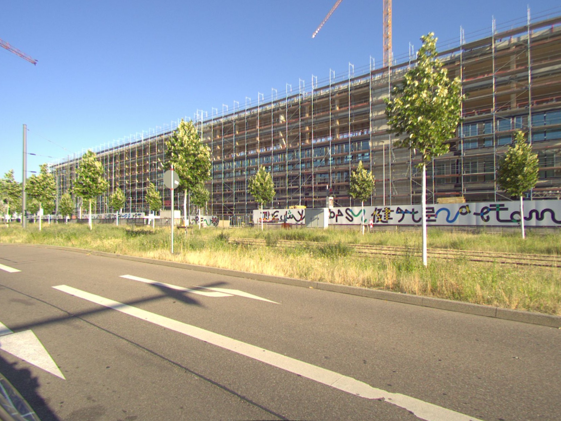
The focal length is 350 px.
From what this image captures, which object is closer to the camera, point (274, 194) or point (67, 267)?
point (67, 267)

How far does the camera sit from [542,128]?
3505 cm

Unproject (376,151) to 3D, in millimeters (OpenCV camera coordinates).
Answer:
(12485, -7552, 45726)

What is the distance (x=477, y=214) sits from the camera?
105 feet

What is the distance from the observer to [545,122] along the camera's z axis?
35.0 metres

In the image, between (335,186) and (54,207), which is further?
(54,207)

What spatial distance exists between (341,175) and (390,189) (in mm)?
7609

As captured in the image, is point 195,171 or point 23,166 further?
point 23,166

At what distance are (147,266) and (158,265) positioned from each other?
30 cm

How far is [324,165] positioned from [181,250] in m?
41.7

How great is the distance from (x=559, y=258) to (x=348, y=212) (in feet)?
96.6

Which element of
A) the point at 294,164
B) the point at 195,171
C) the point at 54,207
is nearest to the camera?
the point at 195,171

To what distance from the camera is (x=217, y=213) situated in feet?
236

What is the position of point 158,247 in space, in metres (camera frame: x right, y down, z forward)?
(-4.73, 1.37, 13.54)

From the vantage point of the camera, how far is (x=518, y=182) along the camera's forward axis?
19.4 meters

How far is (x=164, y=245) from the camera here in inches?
525

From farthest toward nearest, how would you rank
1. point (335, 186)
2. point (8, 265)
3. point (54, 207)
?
point (54, 207) → point (335, 186) → point (8, 265)

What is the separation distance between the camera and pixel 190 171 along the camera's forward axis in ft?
48.7

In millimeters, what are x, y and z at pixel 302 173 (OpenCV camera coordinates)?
(3355, -5476, 52856)

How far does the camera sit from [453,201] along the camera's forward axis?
35486 mm

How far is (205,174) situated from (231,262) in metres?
6.89

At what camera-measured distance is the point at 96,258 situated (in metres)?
12.3

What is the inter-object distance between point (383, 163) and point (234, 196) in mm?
29225
